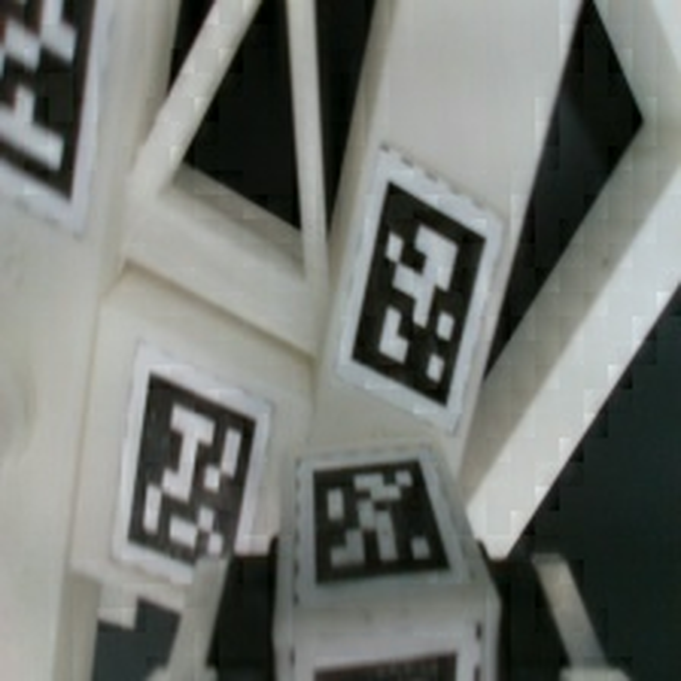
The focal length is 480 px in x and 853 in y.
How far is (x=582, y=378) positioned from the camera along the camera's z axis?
0.560ft

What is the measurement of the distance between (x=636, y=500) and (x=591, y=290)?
81 millimetres

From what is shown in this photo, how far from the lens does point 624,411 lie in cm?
20.8

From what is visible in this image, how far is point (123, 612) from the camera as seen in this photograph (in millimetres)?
185

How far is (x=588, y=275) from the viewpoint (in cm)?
17.6

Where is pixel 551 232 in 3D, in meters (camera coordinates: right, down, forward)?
(0.083, -0.023, 0.193)

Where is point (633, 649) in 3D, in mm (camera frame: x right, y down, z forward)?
(138, 84, 230)

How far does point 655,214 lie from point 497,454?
0.070m

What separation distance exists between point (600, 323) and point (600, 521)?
2.90 inches

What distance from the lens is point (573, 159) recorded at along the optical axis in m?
0.189

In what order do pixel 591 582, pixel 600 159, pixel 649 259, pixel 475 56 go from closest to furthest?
pixel 475 56, pixel 649 259, pixel 600 159, pixel 591 582

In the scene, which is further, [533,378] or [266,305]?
[533,378]

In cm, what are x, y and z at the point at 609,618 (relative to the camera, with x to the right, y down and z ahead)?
(12.4, 7.5, 22.5)

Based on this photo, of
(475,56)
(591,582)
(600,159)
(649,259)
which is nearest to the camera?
(475,56)

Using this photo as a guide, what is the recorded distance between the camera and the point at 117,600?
0.183m

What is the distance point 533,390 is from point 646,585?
104mm

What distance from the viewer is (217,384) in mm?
136

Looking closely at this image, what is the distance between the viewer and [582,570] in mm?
220

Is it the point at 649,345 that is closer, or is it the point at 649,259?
the point at 649,259

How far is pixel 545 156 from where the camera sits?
0.188 meters

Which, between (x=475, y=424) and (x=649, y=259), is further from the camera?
(x=475, y=424)

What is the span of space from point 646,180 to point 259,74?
0.141 metres
